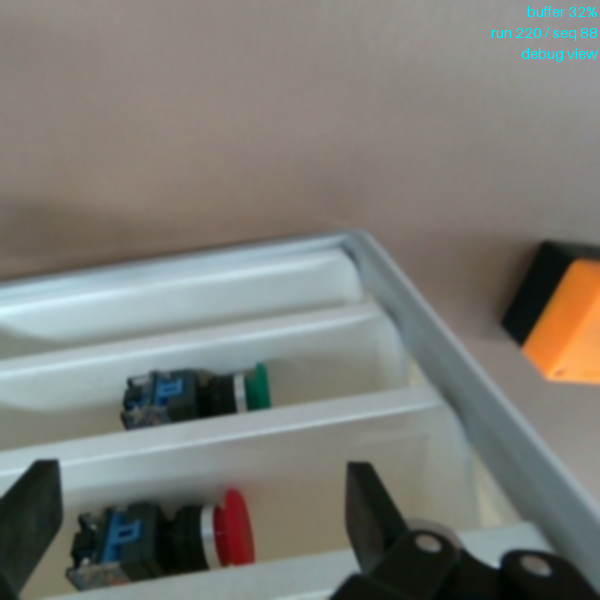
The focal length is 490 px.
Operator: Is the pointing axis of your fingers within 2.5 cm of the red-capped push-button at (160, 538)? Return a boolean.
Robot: false
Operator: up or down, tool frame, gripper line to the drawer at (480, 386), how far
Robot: up 2.6 cm
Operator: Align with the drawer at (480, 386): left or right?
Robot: right
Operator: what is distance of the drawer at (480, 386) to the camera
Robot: roughly 19.8 cm
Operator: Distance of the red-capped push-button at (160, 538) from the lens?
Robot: roughly 21.2 cm
